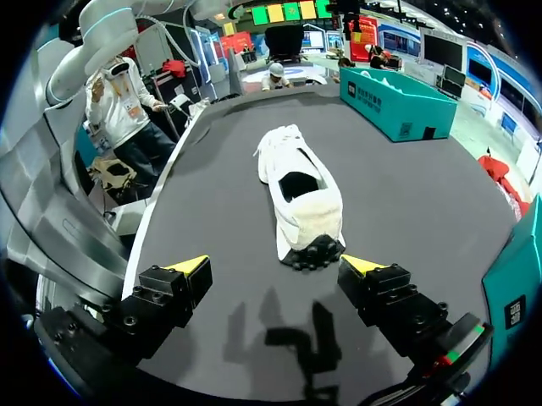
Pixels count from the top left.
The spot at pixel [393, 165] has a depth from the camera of 13.0 in.
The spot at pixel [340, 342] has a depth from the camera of 5.8 in.
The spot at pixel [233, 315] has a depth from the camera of 7.5 in.
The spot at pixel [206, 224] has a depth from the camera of 11.9 in.
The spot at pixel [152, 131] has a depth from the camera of 39.5 in.
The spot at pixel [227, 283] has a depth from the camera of 8.8 in.
